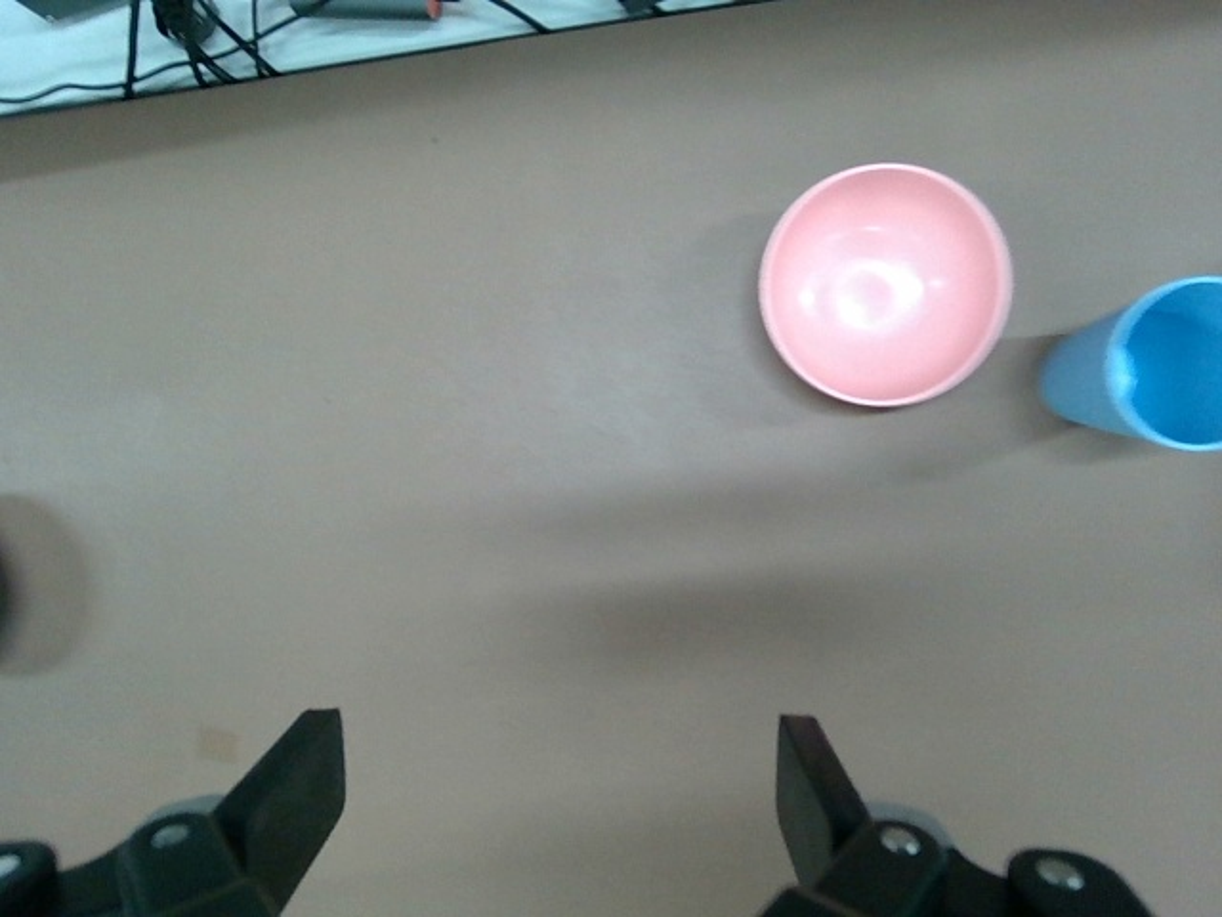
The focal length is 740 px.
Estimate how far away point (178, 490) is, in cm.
51.7
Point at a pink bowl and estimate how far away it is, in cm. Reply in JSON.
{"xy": [884, 276], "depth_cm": 45.0}
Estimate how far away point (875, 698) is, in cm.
47.8
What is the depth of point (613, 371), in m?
0.483
